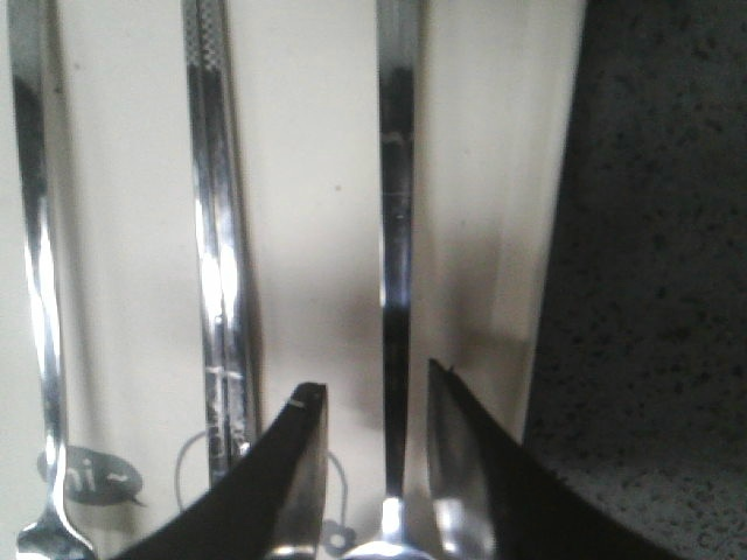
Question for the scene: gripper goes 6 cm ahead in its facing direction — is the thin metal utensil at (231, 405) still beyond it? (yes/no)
no
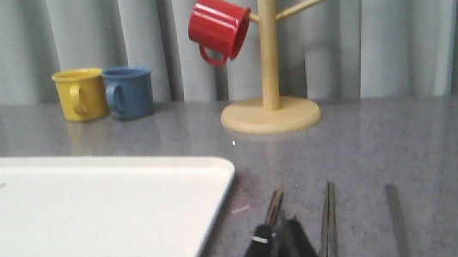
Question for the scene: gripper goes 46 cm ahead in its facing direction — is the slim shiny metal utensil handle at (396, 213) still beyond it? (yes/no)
no
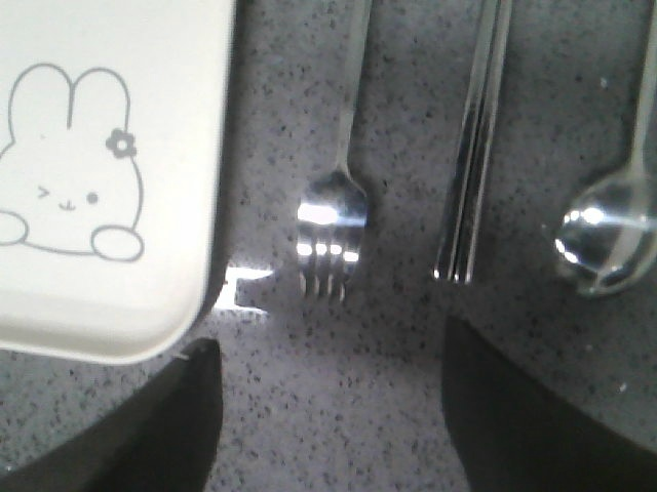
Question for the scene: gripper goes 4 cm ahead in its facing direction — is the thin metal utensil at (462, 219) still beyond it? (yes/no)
yes
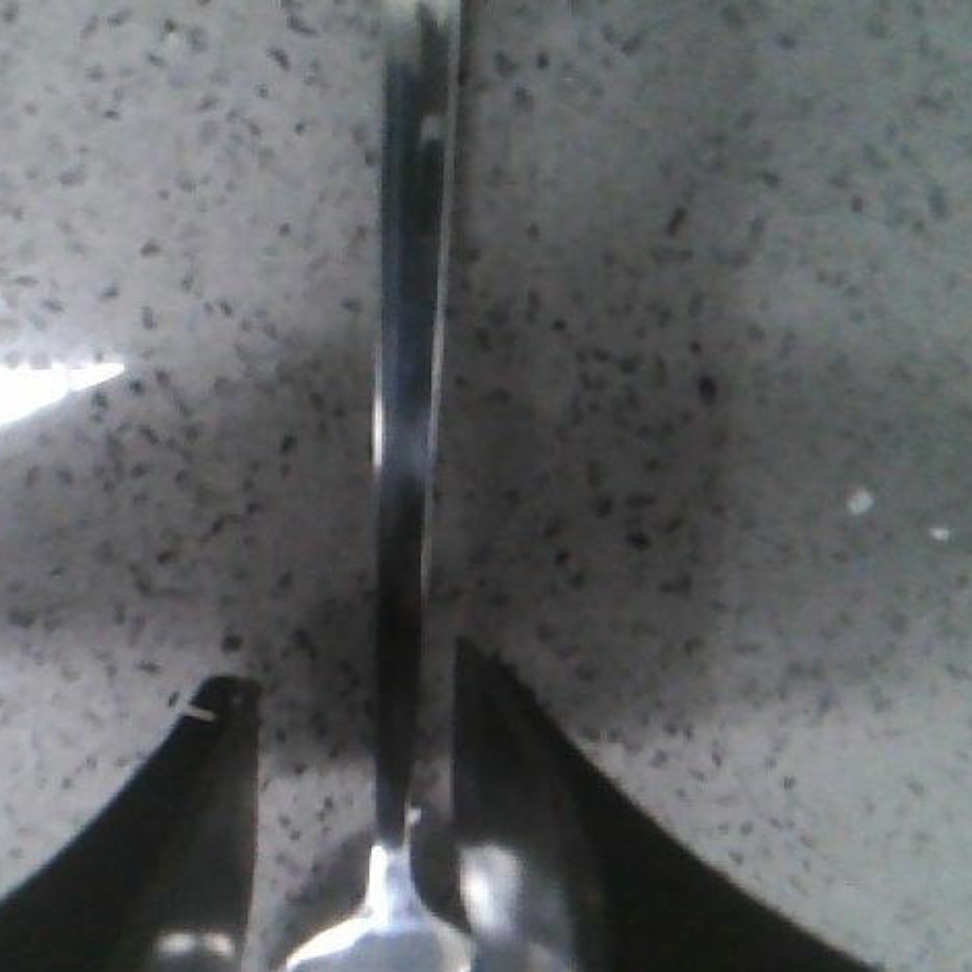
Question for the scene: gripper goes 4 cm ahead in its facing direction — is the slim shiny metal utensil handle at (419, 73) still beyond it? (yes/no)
no
